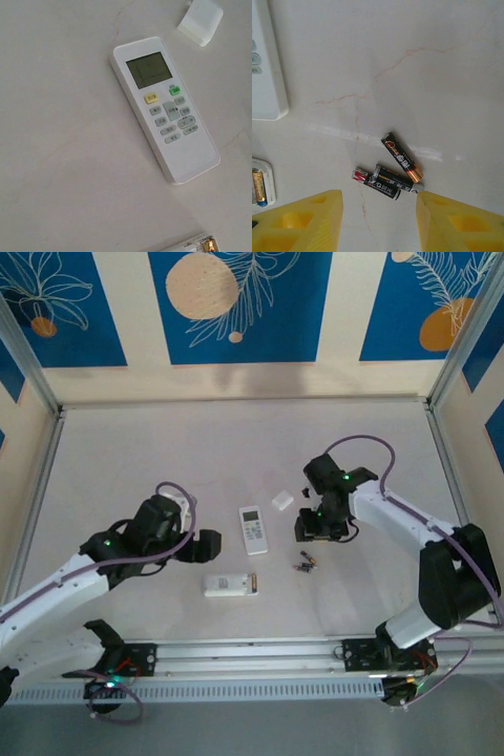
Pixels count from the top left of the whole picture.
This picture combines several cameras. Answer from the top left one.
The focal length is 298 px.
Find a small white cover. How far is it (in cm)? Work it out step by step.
Pixel: (201, 18)
Edge pixels: (187, 10), (216, 28)
Size in the image = √((216 - 187)² + (28 - 10)²) = 34 px
Physical size ≈ 3.6 cm
Distance from the camera = focal length × physical size / size in the image = 298 × 3.6 / 34 = 31.6 cm
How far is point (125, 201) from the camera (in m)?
0.25
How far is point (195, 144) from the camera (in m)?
0.26
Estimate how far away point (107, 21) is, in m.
0.27
